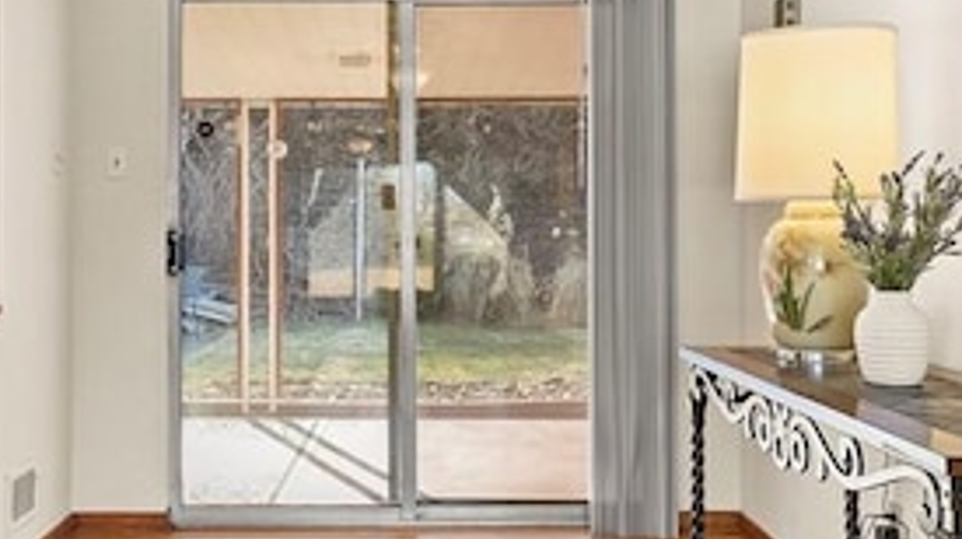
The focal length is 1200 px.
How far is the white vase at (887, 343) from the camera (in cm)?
235.9
